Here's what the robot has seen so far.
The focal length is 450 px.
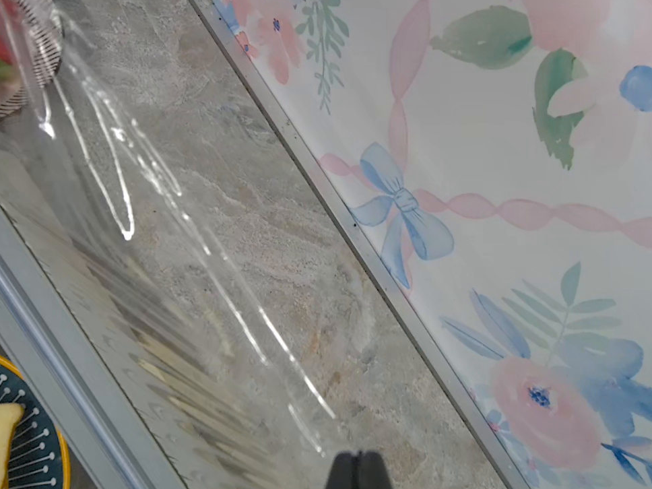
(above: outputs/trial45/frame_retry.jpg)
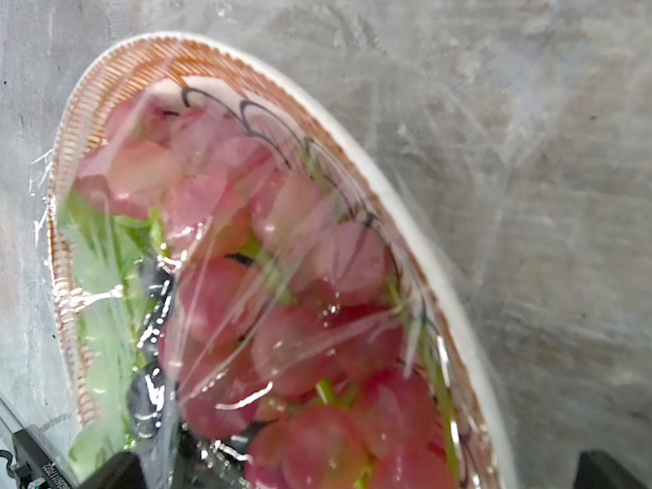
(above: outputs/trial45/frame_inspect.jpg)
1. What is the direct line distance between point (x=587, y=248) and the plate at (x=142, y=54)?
12.4 cm
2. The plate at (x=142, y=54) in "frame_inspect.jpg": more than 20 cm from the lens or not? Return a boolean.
False
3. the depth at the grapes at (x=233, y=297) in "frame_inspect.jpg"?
10.9 cm
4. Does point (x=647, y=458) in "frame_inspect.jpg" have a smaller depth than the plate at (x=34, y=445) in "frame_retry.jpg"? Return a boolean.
True
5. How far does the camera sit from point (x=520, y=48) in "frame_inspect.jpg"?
9.4 cm
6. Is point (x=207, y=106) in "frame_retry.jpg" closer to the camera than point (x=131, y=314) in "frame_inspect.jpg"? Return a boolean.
False
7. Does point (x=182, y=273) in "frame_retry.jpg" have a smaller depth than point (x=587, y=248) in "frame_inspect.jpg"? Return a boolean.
False
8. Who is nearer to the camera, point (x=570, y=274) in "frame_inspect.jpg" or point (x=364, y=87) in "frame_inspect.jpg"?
Point (x=570, y=274) in "frame_inspect.jpg"
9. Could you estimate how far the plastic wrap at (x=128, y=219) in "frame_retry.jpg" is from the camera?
44.8 cm
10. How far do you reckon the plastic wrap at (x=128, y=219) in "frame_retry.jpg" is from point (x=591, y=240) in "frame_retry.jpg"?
42.2 cm
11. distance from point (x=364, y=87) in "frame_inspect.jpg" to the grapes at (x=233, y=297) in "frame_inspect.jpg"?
6.3 cm
